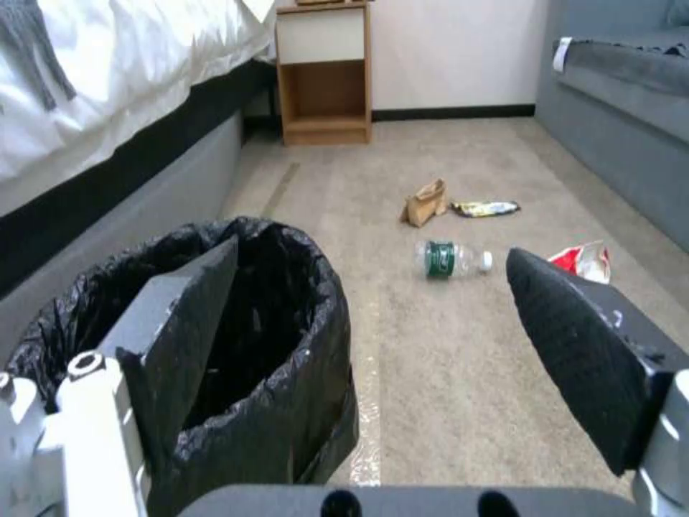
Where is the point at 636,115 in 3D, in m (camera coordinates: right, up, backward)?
(0.809, 0.296, -0.957)

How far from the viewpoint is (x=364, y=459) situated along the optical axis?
1.668 ft

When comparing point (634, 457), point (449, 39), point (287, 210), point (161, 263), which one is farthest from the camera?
point (449, 39)

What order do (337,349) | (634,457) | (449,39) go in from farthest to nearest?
(449,39) > (337,349) > (634,457)

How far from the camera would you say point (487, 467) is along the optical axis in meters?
0.49

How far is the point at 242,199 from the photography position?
4.023 ft

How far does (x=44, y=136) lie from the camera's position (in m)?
0.48

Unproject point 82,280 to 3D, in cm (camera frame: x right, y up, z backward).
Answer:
(-25.1, -1.6, -33.5)

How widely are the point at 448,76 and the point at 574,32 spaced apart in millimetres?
539

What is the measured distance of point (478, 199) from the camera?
1120 mm

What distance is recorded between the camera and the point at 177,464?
202mm

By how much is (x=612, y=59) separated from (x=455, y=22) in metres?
0.78

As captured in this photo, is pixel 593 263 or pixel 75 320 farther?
pixel 593 263

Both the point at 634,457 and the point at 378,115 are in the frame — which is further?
the point at 378,115

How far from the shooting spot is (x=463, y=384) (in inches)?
23.46

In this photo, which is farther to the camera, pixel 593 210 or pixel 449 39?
pixel 449 39

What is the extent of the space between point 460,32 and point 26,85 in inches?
66.88

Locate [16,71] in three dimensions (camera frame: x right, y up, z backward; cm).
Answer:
(-42.2, 18.2, -45.1)

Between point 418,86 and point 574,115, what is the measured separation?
2.417 ft

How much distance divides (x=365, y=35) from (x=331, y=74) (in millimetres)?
354

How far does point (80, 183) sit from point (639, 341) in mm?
738

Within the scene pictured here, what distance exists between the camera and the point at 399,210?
3.616 ft

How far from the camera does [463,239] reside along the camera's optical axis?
0.95 metres
